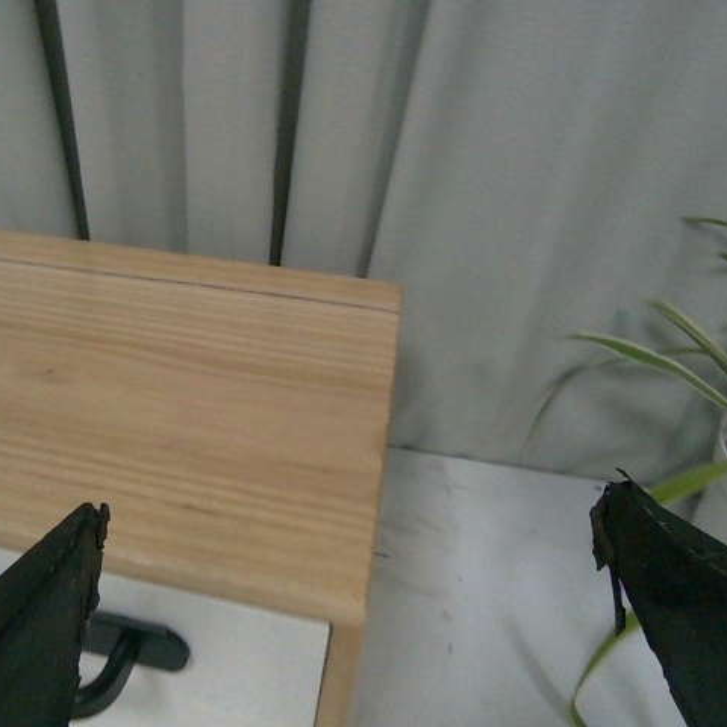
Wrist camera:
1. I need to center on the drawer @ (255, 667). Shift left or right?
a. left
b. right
a
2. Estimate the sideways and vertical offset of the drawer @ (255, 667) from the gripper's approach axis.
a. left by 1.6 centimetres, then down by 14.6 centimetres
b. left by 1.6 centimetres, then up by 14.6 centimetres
a
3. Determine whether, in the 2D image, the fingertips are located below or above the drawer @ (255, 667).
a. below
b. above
b
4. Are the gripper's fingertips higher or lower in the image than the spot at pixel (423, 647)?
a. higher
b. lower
a
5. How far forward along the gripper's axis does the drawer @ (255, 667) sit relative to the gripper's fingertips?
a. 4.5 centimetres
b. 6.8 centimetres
b
